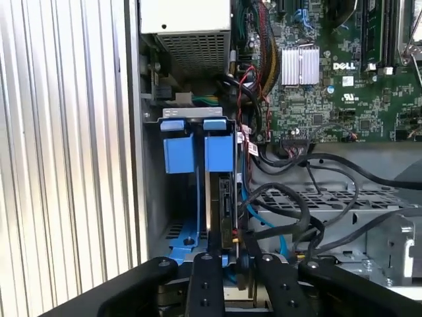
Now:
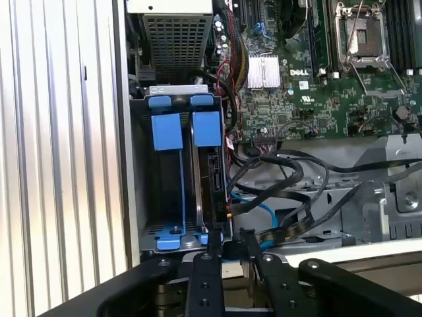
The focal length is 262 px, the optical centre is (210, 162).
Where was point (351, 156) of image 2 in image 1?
[397, 162]
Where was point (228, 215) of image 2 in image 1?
[234, 240]
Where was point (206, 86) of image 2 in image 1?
[220, 107]
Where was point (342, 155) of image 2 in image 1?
[386, 160]
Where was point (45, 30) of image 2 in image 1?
[82, 22]
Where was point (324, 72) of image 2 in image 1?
[374, 68]
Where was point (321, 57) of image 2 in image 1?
[372, 50]
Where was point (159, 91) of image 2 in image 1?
[173, 114]
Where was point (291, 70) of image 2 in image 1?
[335, 64]
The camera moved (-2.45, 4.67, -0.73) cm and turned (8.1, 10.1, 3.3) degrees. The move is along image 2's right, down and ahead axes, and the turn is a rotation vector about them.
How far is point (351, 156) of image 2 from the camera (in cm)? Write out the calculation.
Match in image 1: (397, 162)
Lens distortion: small
Without the rotation = (397, 162) rotated by (-8.1, -10.1, -3.3) degrees = (336, 189)
Disparity in y = 189 - 156 = 33 px
Pixels from centre = 189 - 162 = 27 px
Depth = (focal length · move down - pixels from centre · move ahead) / disparity = (262 · 4.67 - 27 · (-0.73)) / 33 = (1223.54 - (-19.71)) / 33 = 1243.25 / 33 = 37.7 cm
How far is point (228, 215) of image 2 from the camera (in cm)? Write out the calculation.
Match in image 1: (234, 240)
Lens distortion: small
Without the rotation = (234, 240) rotated by (-8.1, -10.1, -3.3) degrees = (193, 282)
Disparity in y = 282 - 215 = 67 px
Pixels from centre = 282 - 162 = 120 px
Depth = (focal length · move down - pixels from centre · move ahead) / disparity = (262 · 4.67 - 120 · (-0.73)) / 67 = (1223.54 - (-87.6)) / 67 = 1311.14 / 67 = 19.6 cm
